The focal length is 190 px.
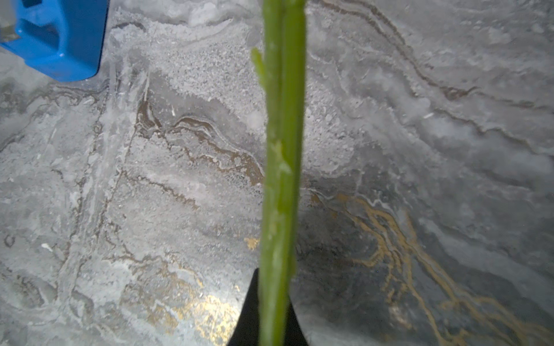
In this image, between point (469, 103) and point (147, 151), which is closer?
point (469, 103)

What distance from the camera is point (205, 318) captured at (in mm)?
125

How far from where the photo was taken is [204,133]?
0.137m

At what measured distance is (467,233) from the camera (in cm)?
9.4

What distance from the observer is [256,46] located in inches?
5.24

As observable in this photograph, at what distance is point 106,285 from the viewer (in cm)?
14.7

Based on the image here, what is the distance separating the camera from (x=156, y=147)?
5.80 inches

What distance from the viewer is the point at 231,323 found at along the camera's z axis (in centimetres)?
12.0

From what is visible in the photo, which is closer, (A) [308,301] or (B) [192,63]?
(A) [308,301]

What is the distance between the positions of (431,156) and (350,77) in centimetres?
6.0

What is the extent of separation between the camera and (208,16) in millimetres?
147

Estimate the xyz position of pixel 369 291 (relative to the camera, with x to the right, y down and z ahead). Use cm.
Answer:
(5.3, 6.0, 10.2)

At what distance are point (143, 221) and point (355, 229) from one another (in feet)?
0.478

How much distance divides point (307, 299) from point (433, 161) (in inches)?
3.81

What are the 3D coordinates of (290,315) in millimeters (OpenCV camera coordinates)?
(8, 51, 73)

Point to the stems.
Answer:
[282,150]
